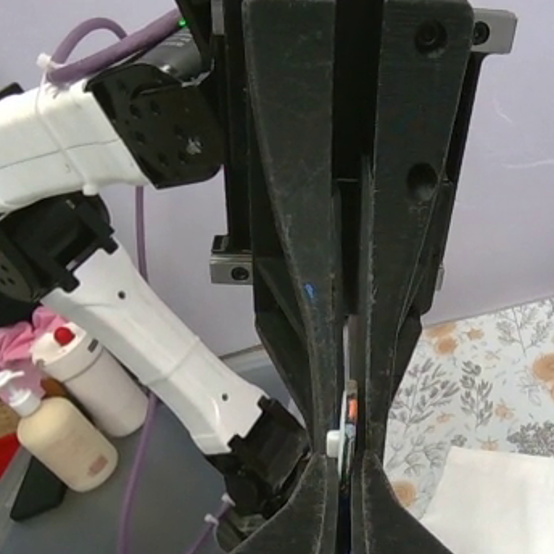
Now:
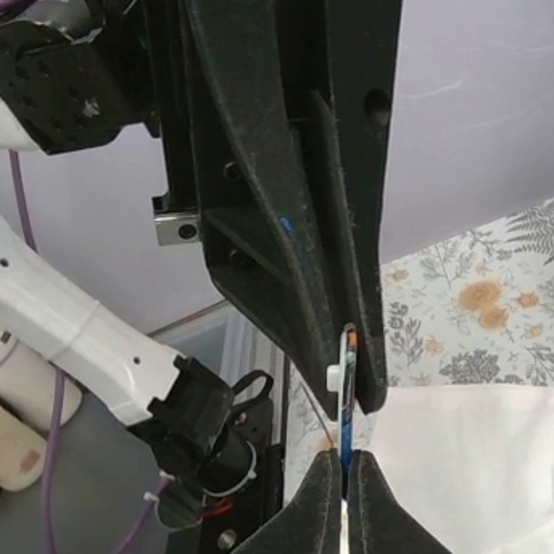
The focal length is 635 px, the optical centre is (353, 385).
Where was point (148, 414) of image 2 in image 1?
[228, 449]
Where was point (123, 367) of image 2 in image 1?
[211, 402]
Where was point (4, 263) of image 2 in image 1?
[121, 295]
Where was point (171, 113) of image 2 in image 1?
moved
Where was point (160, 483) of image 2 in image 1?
[221, 507]
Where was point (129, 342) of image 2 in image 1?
[220, 379]
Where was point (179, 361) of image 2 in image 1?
[263, 401]
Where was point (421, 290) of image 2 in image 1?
[495, 353]
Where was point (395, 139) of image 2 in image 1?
[487, 204]
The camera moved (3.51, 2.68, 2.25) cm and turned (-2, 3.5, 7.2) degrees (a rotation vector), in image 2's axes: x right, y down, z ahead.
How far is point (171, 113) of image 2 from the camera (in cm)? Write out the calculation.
Same point in image 1: it moved, so can't triangulate
Depth by eye ≈ 19.4 cm
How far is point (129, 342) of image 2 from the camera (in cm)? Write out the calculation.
Same point in image 1: (220, 379)
Lens distortion: small
Without the rotation = (220, 379) rotated by (2, -3.5, -7.2) degrees = (178, 376)
Shift in x = 178 − 129 = 49 px
Pixels from centre = 178 − 353 = -175 px
Depth = (focal length × move right − pixels from centre × move ahead) ÷ shift = (635 × 3.51 − (-175) × 2.25) ÷ 49 = (2228.85 − (-393.75)) ÷ 49 = 2622.6 ÷ 49 = 53.5 cm
